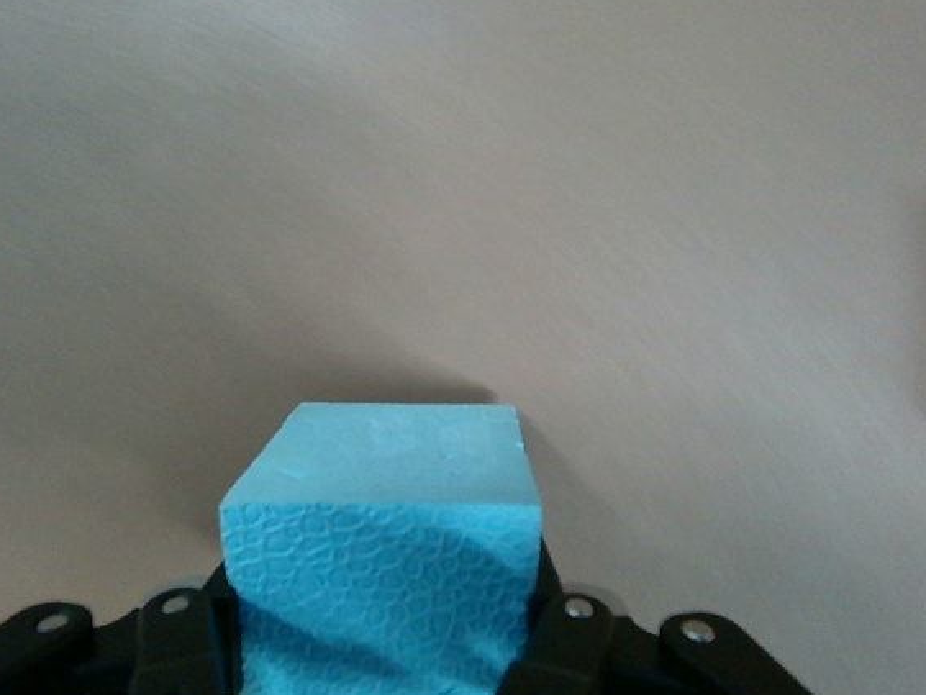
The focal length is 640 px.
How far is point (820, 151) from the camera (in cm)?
17.1
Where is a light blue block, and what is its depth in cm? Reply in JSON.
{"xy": [382, 523], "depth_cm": 11.0}
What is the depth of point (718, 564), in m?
0.187
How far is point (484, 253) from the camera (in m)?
0.178
